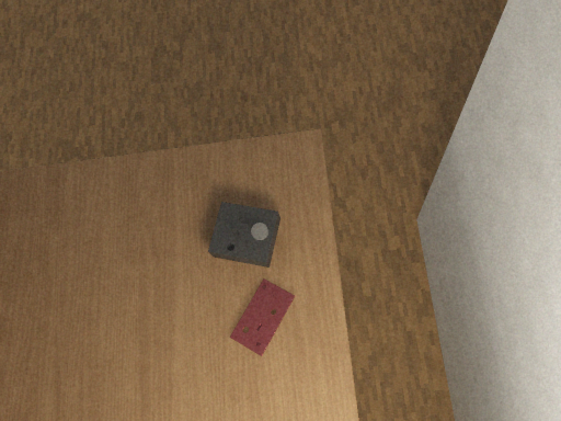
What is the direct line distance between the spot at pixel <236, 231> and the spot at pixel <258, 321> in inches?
7.3 inches.
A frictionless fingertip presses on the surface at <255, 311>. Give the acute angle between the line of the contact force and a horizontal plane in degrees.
90 degrees.
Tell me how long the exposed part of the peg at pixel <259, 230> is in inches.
0.4 inches.
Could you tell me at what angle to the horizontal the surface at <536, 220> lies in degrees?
90 degrees.
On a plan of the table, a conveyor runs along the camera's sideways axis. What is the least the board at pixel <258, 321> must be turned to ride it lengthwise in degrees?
60 degrees.
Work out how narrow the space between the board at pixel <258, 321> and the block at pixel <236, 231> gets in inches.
1.0 inches.
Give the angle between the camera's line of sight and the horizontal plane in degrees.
69 degrees.
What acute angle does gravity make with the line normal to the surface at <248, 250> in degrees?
0 degrees.
